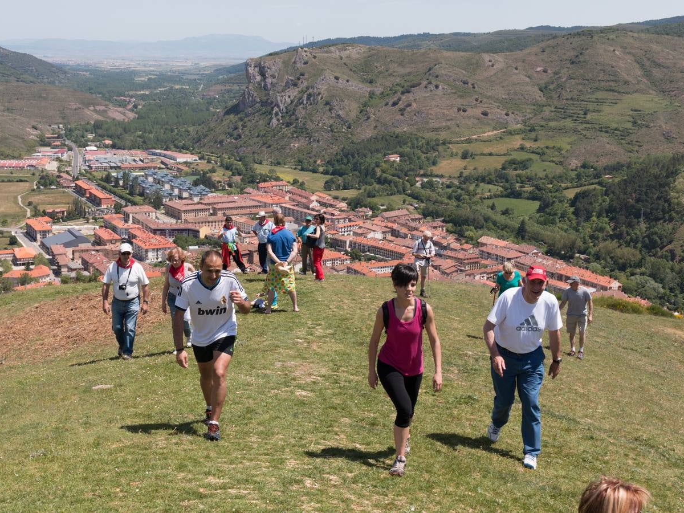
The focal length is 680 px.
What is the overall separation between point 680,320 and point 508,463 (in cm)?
2392

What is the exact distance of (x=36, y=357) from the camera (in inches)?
627

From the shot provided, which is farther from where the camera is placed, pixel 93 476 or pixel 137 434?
pixel 137 434

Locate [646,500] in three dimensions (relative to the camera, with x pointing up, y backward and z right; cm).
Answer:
(-151, -418, 188)

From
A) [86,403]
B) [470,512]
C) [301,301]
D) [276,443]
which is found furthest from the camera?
[301,301]

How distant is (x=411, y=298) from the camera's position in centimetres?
748

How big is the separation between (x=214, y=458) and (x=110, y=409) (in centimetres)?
300

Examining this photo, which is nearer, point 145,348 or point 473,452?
point 473,452

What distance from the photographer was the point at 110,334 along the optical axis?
1684cm

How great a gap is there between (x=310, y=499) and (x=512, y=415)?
503 centimetres

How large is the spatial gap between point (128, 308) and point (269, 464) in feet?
20.7

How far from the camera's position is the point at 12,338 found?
58.4 feet

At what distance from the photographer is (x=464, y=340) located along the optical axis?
1664 centimetres

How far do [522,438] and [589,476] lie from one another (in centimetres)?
112

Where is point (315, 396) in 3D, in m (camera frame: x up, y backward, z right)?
(-2.23, -10.80, -0.42)

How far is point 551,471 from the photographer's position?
8.59 metres

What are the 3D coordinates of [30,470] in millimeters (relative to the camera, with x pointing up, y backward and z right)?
(-2355, -7466, -3426)

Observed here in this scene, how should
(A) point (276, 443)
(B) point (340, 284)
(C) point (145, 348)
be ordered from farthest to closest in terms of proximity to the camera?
(B) point (340, 284)
(C) point (145, 348)
(A) point (276, 443)

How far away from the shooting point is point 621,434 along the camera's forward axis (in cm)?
1119

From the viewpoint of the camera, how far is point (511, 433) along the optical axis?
9901 mm

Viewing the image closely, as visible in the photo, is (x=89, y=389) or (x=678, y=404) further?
(x=678, y=404)

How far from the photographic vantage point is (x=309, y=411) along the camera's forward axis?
32.7 feet

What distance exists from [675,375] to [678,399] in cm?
331
